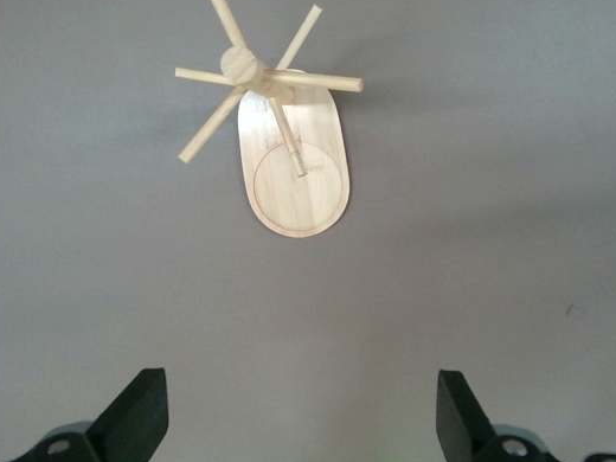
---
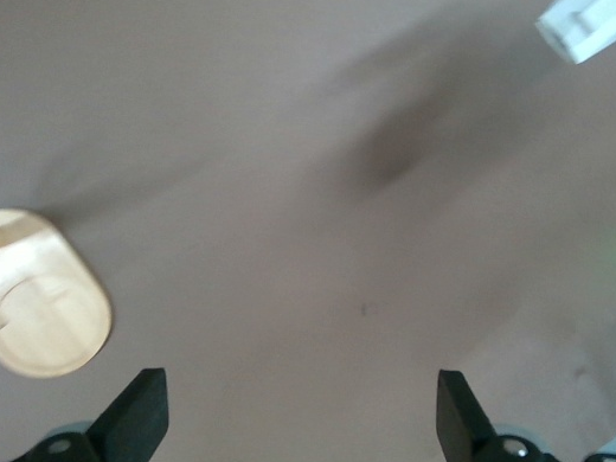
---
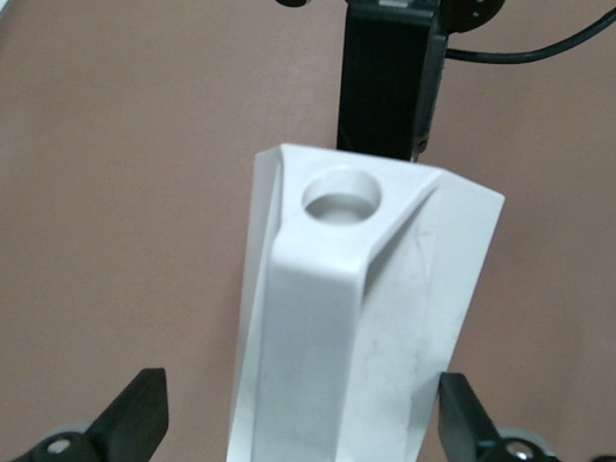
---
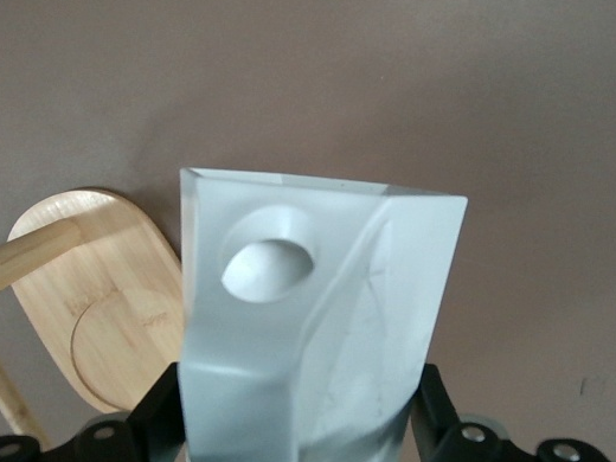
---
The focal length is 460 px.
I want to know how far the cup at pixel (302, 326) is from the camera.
11.5 centimeters
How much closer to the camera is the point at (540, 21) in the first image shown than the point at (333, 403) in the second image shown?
14.0 centimeters
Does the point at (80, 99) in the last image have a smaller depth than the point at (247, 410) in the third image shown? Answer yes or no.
no
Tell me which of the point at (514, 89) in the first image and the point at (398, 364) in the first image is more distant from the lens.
the point at (398, 364) in the first image
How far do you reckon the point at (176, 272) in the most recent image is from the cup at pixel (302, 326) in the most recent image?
29.5 centimeters
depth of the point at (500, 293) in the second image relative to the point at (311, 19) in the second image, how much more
10.6 centimeters
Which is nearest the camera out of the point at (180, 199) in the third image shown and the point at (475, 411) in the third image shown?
the point at (475, 411) in the third image shown
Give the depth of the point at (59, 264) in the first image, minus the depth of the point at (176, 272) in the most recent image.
27.3 centimeters
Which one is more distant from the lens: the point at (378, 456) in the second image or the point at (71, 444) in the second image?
the point at (378, 456) in the second image
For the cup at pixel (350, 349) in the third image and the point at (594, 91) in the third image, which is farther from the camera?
the point at (594, 91) in the third image
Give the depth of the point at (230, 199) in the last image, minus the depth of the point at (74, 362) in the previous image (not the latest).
-40.0 centimeters
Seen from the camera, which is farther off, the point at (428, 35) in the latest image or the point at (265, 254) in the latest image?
the point at (428, 35) in the latest image
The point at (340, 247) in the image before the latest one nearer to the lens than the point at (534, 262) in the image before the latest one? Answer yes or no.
yes
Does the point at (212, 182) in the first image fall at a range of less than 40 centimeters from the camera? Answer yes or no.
no
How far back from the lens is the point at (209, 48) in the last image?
35.7 centimeters
